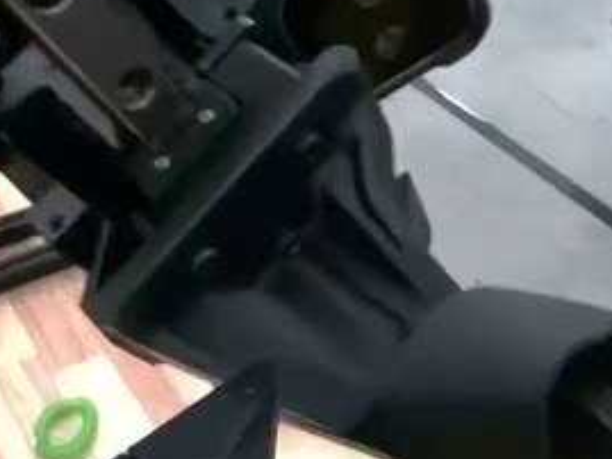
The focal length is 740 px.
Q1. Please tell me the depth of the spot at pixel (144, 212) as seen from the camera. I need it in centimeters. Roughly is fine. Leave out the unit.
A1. 12

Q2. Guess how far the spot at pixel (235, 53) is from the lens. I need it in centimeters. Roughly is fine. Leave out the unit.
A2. 13

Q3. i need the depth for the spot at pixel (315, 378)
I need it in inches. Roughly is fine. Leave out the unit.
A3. 5

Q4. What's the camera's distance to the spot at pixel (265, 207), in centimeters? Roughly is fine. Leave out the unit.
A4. 12

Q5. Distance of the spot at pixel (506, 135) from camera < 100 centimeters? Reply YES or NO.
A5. NO.

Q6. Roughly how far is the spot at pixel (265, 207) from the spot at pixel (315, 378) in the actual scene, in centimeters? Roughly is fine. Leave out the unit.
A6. 3

